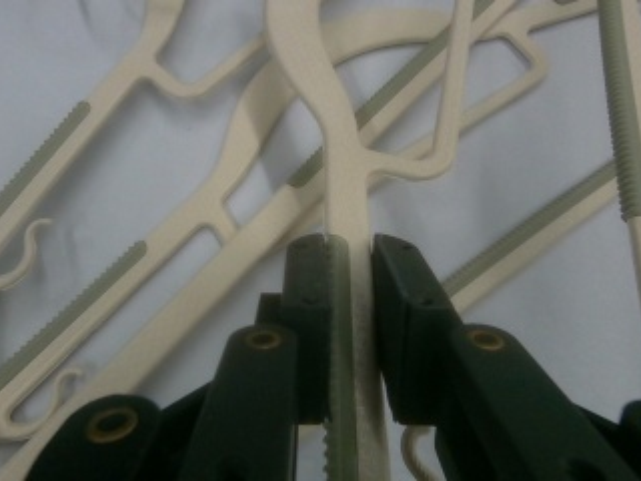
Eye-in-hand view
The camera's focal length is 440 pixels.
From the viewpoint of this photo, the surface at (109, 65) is 6.7 in away.
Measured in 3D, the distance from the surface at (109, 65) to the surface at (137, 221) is 2.7 in.
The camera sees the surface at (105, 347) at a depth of 5.5 in.
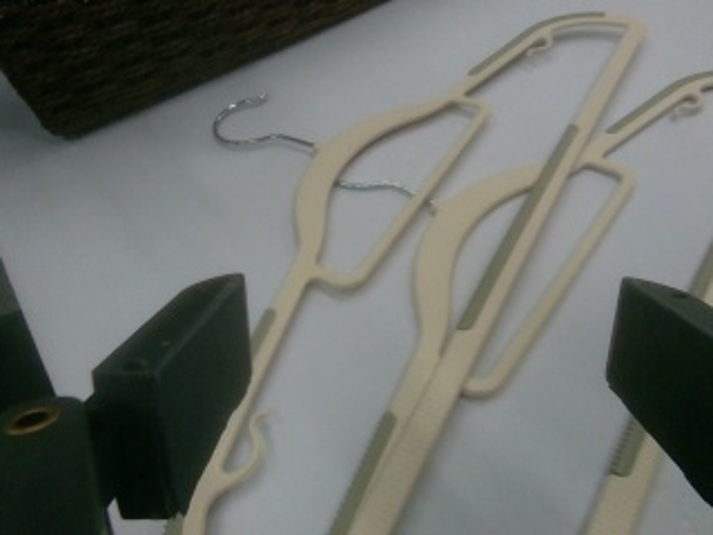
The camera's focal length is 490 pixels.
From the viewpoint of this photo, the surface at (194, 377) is 3.0 in away.
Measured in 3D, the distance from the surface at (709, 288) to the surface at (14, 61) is 14.4 in.
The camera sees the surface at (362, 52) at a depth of 13.7 in.
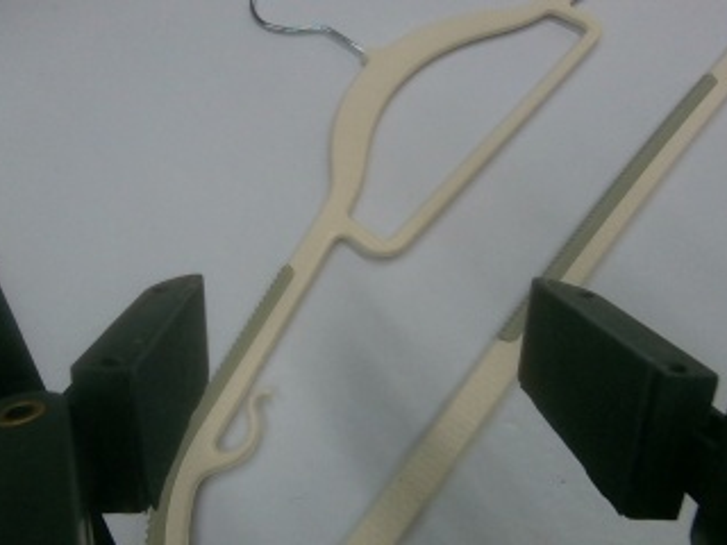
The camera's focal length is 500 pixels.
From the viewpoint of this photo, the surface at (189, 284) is 3.6 in away.
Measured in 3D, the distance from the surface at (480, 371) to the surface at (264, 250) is 3.5 in.
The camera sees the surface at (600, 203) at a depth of 7.6 in.
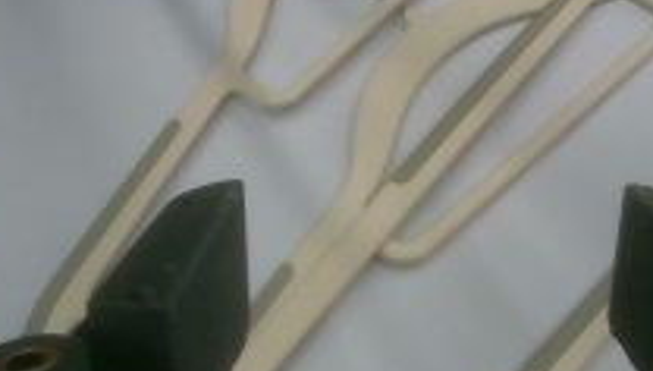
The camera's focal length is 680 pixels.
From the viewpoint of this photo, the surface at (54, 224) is 9.1 in away.
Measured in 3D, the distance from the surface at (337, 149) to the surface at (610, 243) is 3.8 in.
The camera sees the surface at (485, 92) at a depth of 9.6 in.
